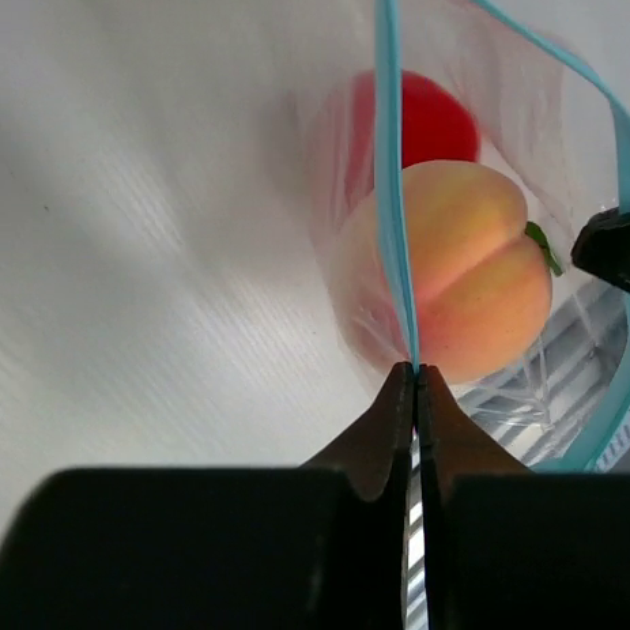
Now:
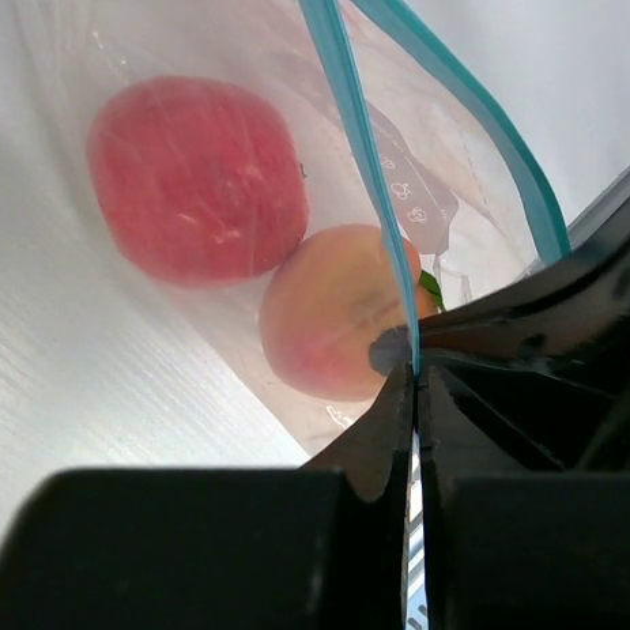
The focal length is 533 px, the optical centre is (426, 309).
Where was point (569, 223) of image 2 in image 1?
hidden
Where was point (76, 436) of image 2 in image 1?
[137, 438]
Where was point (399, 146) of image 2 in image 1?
hidden
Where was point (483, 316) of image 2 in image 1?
moved
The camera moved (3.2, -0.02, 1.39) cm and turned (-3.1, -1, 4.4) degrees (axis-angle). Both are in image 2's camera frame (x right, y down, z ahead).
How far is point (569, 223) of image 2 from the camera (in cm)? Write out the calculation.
Same point in image 1: hidden, so can't triangulate
Depth: about 38.7 cm
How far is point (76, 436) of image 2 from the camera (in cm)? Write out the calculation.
Same point in image 1: (137, 438)
Lens distortion: small
Corrected for the turn = (137, 438) rotated by (3.1, 1, -4.4) degrees = (162, 428)
Shift in x = 162 - 76 = 86 px
Pixels from centre = 162 - 426 = -264 px
Depth = (focal length * move right - pixels from centre * move ahead) / shift = (533 * 3.2 - (-264) * 1.39) / 86 = (1705.6 - (-366.96)) / 86 = 2072.56 / 86 = 24.1 cm
